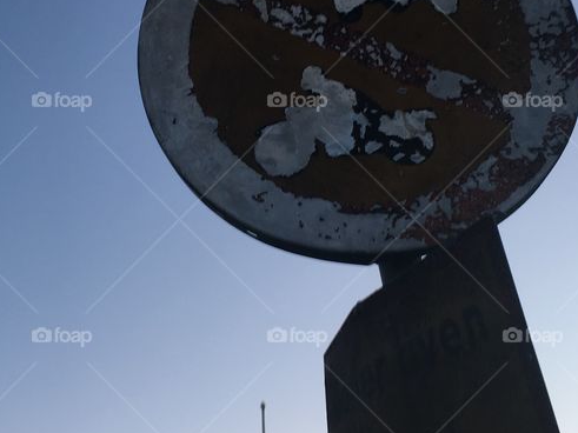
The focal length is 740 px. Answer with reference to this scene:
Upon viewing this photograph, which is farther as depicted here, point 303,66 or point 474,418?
point 303,66

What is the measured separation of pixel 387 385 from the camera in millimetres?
5156

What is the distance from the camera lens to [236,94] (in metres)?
5.83

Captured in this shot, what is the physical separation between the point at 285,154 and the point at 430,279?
1.48 meters

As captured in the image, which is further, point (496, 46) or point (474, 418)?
point (496, 46)

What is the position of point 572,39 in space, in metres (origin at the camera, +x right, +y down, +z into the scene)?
(2.26, -1.42, 5.84)

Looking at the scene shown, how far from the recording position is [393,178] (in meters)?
5.67

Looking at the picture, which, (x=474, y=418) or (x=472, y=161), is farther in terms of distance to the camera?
(x=472, y=161)

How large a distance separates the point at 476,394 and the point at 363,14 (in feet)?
10.0

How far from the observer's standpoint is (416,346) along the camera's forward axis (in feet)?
16.5

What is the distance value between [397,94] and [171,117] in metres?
1.80

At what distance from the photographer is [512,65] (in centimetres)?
585

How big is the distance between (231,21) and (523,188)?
264cm

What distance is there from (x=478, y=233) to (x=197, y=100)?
2.41 meters

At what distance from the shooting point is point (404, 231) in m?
5.60

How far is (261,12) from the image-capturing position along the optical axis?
233 inches

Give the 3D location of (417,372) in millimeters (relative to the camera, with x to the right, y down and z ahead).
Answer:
(852, 1030, 4984)

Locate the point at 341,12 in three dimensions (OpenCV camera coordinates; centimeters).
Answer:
(43, -166, 589)

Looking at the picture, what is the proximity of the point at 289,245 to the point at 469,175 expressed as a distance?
1.47m

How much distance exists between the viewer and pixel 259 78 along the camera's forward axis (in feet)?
19.2

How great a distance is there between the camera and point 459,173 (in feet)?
18.5
